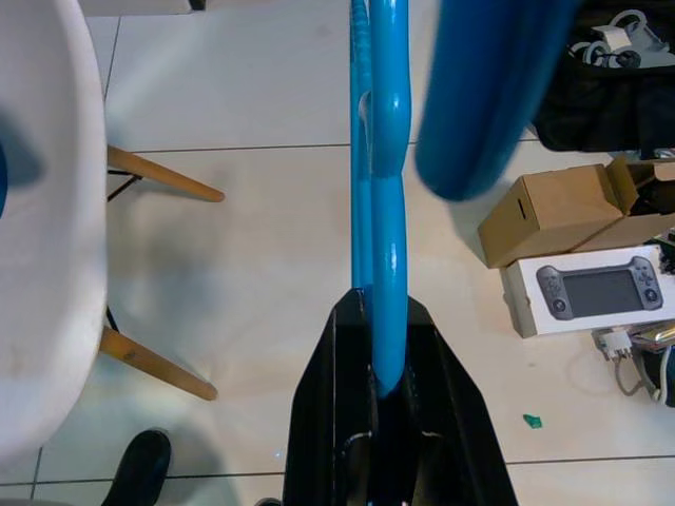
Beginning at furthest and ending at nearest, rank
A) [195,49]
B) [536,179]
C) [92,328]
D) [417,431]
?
[195,49], [536,179], [92,328], [417,431]

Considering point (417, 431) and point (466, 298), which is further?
point (466, 298)

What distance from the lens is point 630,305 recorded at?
661mm

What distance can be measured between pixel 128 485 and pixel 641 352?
0.806 metres

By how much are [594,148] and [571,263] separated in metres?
0.290

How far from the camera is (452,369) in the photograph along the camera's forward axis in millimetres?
74

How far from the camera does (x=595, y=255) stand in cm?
68.7

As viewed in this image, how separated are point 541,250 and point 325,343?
65.7cm

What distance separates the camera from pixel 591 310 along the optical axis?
0.659m

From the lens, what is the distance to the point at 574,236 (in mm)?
611

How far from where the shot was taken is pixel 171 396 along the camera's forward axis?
0.682m

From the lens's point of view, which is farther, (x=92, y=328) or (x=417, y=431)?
(x=92, y=328)

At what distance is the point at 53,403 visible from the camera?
11.82 inches

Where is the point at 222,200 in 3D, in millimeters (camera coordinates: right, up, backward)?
(-212, 85, -786)

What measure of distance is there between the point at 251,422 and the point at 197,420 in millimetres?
85

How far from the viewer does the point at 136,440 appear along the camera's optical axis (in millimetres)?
659

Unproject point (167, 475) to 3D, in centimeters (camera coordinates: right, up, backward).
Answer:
(-26.2, -35.3, -65.6)
